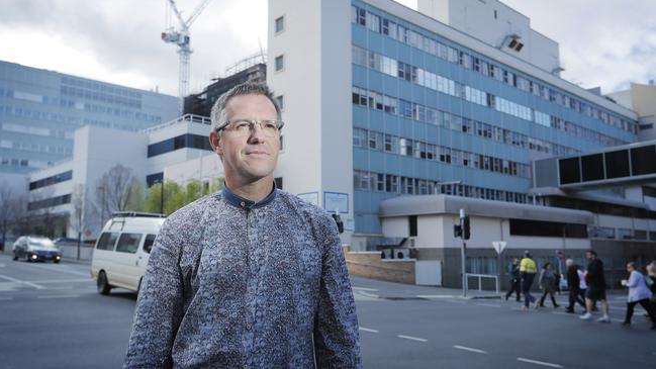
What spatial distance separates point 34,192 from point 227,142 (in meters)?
83.1

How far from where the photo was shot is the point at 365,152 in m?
38.1

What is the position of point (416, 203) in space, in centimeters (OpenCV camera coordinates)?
(632, 136, 3595)

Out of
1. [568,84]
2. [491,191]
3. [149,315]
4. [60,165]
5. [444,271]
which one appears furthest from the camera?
[60,165]

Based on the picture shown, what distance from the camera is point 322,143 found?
34903mm

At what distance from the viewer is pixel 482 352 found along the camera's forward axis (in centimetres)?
850

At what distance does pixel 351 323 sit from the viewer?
2280 mm

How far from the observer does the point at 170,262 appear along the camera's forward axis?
6.92 feet

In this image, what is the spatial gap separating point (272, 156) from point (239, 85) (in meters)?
0.38

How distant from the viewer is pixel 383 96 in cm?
3997

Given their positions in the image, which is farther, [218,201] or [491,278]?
[491,278]

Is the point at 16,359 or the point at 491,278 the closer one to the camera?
the point at 16,359

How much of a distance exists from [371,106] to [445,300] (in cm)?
2111

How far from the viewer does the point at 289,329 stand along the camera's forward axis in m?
2.12

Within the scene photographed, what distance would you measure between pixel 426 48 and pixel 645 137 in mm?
46460

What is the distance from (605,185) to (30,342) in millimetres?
49869

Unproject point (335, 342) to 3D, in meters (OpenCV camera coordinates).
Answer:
(0.03, 0.69, 2.22)

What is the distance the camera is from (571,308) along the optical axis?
16450 mm

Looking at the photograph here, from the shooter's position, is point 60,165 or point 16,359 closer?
point 16,359

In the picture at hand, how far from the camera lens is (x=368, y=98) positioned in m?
38.8

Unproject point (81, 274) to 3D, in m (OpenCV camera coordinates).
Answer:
(-12.53, 4.57, 25.68)

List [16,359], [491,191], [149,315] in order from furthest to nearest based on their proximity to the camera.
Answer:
[491,191] → [16,359] → [149,315]

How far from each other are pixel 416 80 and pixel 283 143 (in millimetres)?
13004
